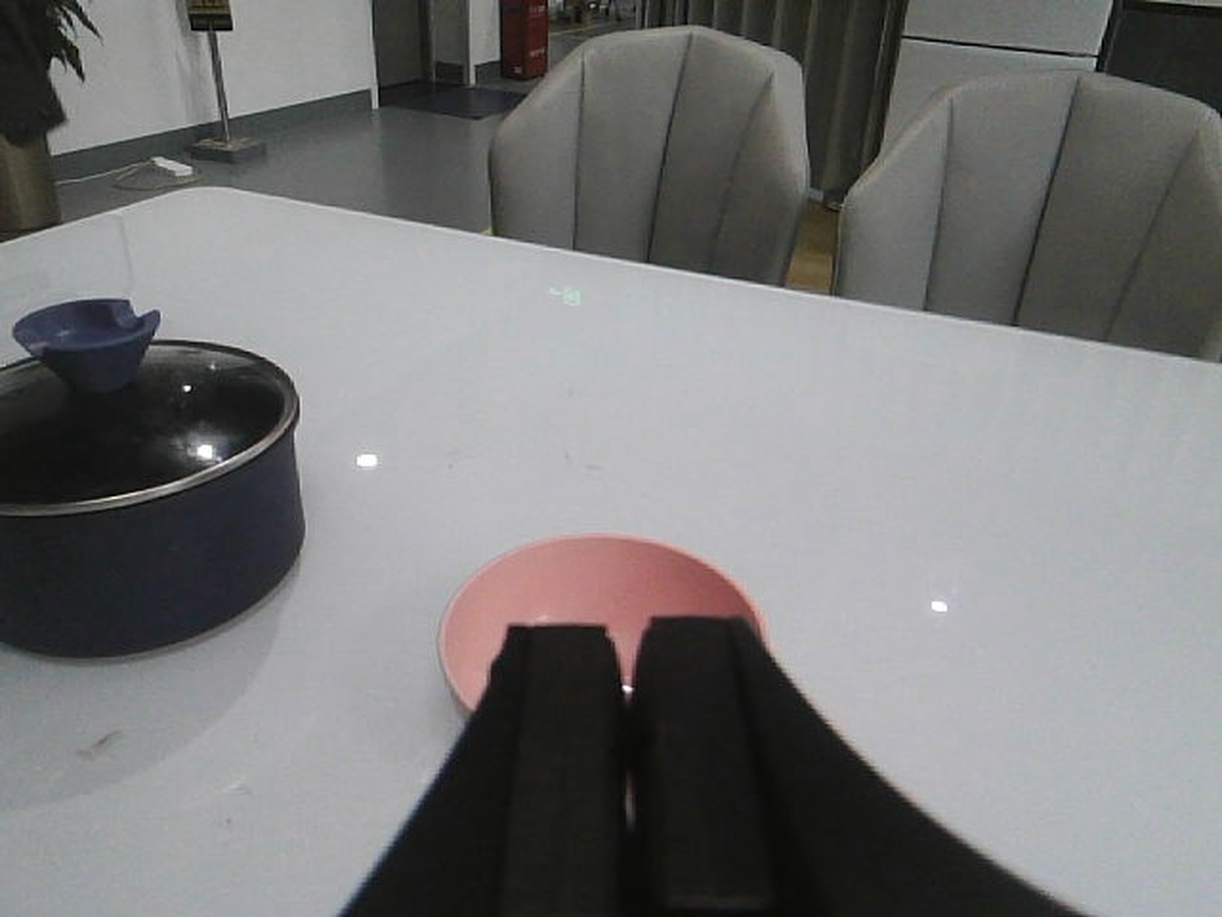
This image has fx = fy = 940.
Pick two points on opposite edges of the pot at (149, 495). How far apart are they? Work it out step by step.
Real size: about 15.9 cm
Edges: (151, 314), (151, 648)
Apparent size = 648 - 314 = 334 px
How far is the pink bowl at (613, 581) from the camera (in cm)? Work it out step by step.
Real size: about 13.1 cm
Edges: (439, 635), (739, 588)
Apparent size = sqrt((739 - 439)^2 + (635 - 588)^2) = 304 px
Distance from the camera = focal length * real size / apparent size = 940 * 13.1 / 304 = 40.5 cm
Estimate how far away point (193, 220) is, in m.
1.013
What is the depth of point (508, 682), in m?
0.097
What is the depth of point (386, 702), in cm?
42.6
